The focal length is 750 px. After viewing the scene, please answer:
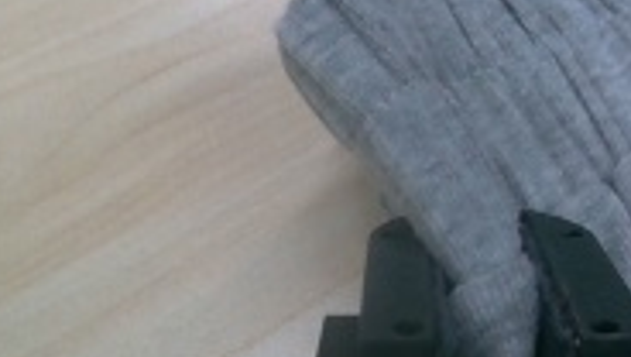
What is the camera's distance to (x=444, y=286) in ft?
0.304

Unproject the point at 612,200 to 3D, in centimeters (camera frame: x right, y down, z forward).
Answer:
(4.3, 0.3, 10.3)

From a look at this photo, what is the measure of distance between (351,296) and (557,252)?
1.54 inches

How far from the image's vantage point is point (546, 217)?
0.097 meters

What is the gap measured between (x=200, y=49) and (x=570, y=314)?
0.094m

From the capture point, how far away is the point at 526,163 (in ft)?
0.358

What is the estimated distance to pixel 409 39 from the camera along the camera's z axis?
12.2cm

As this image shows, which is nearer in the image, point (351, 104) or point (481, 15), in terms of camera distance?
point (351, 104)

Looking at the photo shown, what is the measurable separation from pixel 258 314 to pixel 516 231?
0.045 metres

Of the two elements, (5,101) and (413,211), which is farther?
(5,101)

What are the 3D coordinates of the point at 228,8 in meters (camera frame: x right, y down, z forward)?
(-0.017, -0.033, 0.152)

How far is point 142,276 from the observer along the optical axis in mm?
126

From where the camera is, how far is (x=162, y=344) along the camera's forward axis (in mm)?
119

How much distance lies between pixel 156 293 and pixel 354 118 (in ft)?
0.147

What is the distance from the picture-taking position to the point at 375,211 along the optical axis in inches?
4.54

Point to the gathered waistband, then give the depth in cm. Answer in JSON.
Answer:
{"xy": [567, 60], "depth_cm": 12.4}

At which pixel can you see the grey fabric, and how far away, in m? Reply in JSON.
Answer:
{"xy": [485, 334], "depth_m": 0.087}

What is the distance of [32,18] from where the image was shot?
15.5 centimetres

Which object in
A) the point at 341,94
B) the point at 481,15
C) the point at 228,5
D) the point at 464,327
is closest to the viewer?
the point at 464,327
